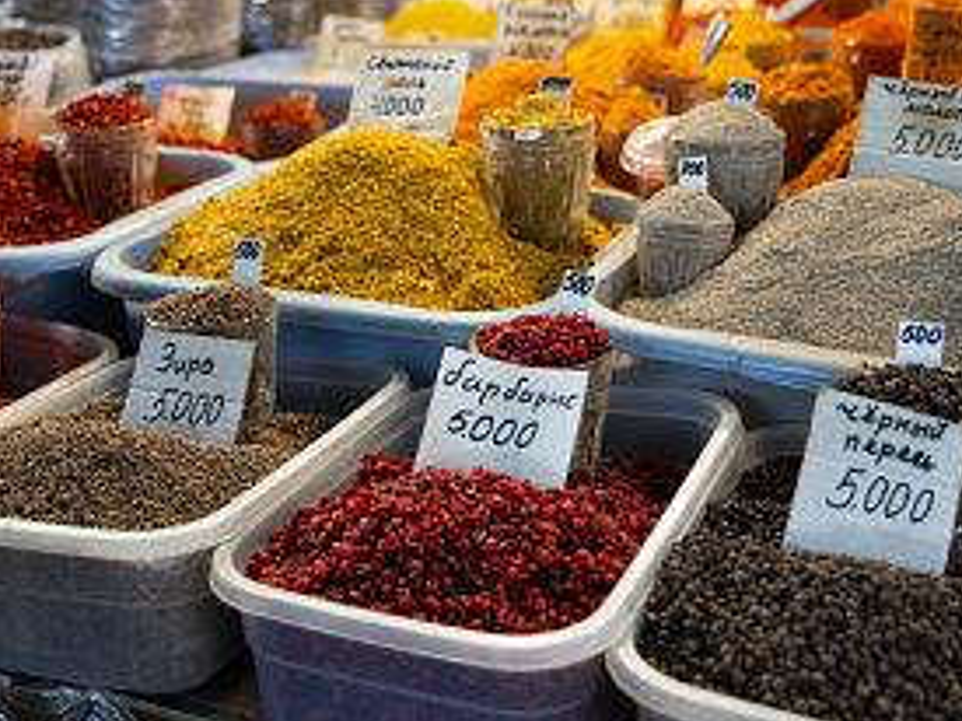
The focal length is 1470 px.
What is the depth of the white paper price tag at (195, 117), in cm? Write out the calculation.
Edge pixels: (155, 114), (231, 114)
Physical span ≈ 10.9 cm
Span in the image = 231 - 155 = 76 px
Distance = focal length · physical span / span in the image = 1470 · 10.9 / 76 = 210.8 cm
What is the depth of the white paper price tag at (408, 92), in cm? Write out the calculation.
Edge pixels: (353, 90), (464, 89)
Physical span ≈ 12.7 cm
Span in the image = √((464 - 353)² + (90 - 89)²) = 111 px
Distance = focal length · physical span / span in the image = 1470 · 12.7 / 111 = 168.2 cm
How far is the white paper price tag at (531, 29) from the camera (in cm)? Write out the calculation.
Edge pixels: (493, 33), (571, 33)
Physical span ≈ 10.8 cm
Span in the image = 571 - 493 = 78 px
Distance = focal length · physical span / span in the image = 1470 · 10.8 / 78 = 203.5 cm
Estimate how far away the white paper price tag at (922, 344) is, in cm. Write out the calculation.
Edge pixels: (895, 343), (945, 343)
Physical span ≈ 3.7 cm
Span in the image = 945 - 895 = 50 px
Distance = focal length · physical span / span in the image = 1470 · 3.7 / 50 = 108.8 cm
